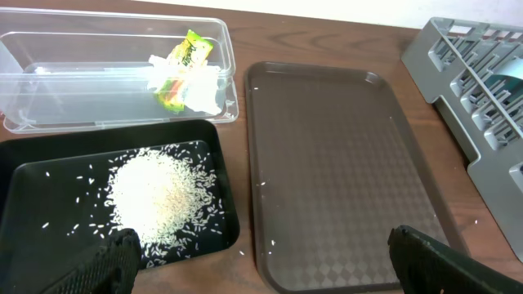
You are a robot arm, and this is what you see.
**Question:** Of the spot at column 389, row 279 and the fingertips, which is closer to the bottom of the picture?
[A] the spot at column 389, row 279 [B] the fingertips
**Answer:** A

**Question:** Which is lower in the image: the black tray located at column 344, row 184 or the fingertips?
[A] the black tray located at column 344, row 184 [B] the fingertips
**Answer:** B

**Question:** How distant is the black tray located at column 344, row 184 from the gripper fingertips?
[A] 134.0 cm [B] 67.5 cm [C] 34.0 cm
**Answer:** C

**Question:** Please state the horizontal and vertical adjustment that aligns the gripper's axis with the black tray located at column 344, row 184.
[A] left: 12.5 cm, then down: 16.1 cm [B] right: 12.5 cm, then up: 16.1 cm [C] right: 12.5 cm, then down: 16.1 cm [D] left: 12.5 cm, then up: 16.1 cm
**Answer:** C

